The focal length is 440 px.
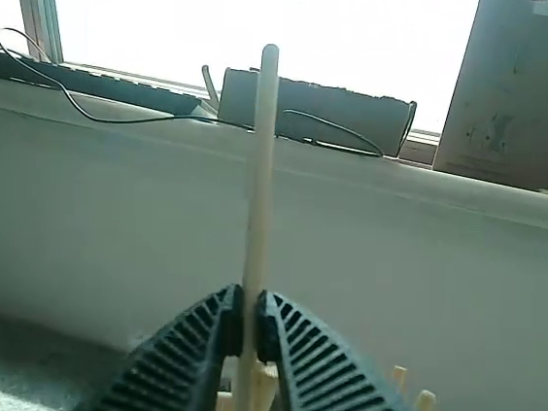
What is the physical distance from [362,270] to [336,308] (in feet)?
0.16

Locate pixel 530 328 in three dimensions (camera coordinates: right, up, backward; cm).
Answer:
(24.2, -11.7, -41.1)

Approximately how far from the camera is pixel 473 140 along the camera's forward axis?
452mm

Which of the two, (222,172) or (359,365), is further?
(222,172)

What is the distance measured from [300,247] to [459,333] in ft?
0.58

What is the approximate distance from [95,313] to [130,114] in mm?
235

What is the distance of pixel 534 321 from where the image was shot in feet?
1.34

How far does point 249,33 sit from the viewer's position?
79.4 cm

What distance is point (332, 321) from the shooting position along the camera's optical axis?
453 millimetres

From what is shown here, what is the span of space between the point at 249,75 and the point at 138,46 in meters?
0.52

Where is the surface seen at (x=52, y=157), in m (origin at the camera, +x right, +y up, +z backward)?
(-0.243, 0.052, -0.488)

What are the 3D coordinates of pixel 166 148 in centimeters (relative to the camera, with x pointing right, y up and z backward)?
(-11.1, 5.9, -45.7)

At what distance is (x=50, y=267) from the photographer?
0.51 metres

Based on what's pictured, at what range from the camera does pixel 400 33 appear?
732 millimetres

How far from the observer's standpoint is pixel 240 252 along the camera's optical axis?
463 mm

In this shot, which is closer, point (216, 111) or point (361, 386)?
point (361, 386)

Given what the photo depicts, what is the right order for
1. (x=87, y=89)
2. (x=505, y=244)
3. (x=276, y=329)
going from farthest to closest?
(x=87, y=89)
(x=505, y=244)
(x=276, y=329)

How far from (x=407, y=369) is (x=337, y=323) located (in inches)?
3.31

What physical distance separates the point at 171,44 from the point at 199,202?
49.4cm

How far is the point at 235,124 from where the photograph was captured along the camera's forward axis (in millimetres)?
437

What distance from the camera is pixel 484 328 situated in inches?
16.56

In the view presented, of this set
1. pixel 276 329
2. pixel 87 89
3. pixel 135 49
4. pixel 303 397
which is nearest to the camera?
pixel 303 397
